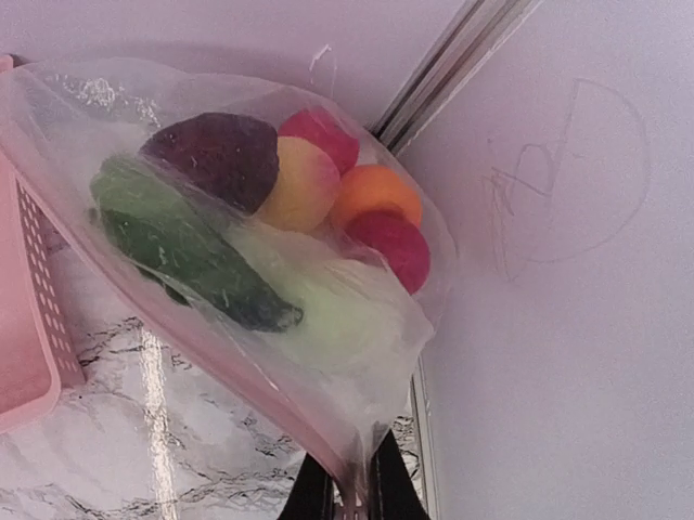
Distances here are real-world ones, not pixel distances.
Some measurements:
est. distance the point at (490, 272) to the point at (640, 252)	5 inches
estimated depth of the point at (490, 272)	11 inches
the point at (179, 356) depth estimate	10 inches
the point at (639, 273) camera range	7 inches
the point at (640, 252)-to-point at (336, 56) depth gap	5 inches
distance camera to the point at (256, 79)	13 inches
the point at (179, 356) to the point at (639, 273) straight line	12 inches
